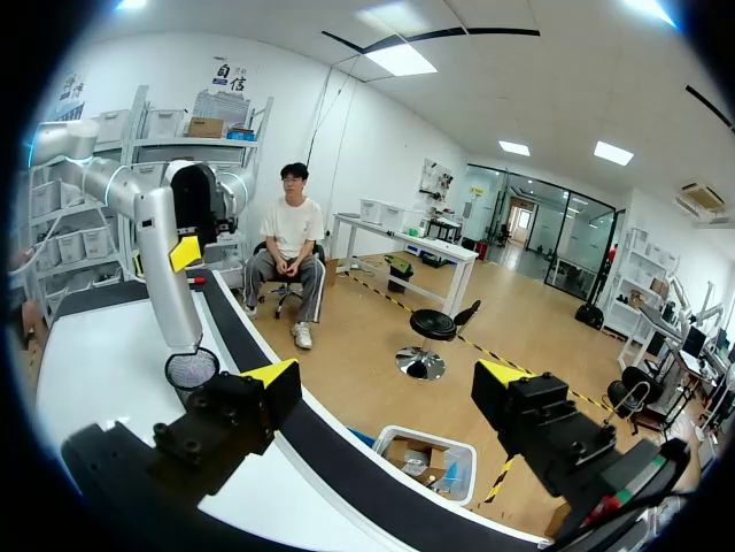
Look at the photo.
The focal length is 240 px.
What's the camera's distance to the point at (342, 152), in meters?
2.901 m
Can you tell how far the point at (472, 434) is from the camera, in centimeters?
110.6 cm
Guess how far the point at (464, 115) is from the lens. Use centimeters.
330.2 cm
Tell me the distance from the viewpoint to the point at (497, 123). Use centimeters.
319.9 cm
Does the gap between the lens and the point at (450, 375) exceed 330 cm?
no
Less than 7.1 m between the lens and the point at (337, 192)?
yes
